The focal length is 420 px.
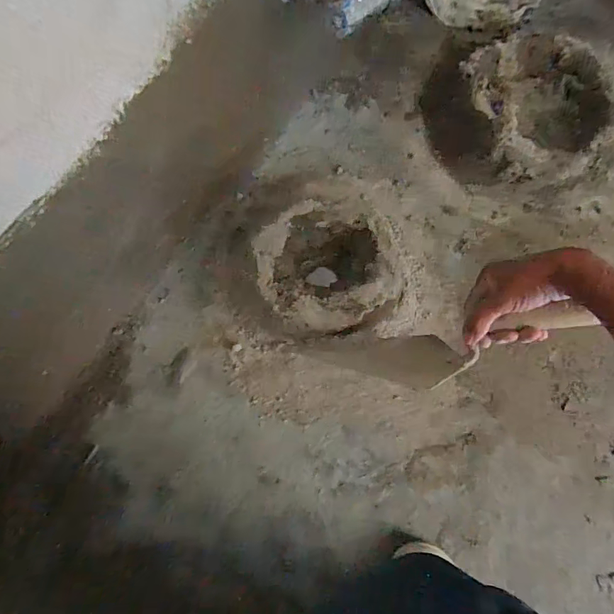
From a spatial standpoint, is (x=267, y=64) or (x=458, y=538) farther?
(x=267, y=64)

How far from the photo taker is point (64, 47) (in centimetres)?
34.3

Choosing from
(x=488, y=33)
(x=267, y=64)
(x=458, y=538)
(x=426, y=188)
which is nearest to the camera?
(x=458, y=538)

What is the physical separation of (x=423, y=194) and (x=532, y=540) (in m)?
0.493

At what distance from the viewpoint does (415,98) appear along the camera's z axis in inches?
26.84

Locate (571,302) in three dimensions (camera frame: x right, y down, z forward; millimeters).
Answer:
(258, -4, 396)

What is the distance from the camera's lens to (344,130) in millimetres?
673

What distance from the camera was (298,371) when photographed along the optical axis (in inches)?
22.08

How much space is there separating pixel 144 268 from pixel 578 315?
1.710 feet

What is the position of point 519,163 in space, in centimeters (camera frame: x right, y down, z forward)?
(29.6, -19.8, 58.1)

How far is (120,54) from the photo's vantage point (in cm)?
37.5

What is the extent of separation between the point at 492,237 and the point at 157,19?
0.482 m

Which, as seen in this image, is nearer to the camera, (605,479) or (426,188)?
(605,479)

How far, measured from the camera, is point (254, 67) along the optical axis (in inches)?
20.80

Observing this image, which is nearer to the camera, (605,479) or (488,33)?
(605,479)

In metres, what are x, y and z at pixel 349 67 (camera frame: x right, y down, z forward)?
(0.070, -0.380, 0.692)

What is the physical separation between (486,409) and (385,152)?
0.409 metres

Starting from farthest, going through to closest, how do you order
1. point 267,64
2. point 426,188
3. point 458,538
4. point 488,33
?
1. point 488,33
2. point 426,188
3. point 267,64
4. point 458,538

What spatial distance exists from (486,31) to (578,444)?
26.09 inches

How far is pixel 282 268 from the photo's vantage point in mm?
557

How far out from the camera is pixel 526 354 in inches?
22.11

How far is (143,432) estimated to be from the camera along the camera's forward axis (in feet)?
1.813

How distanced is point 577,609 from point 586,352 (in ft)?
1.052
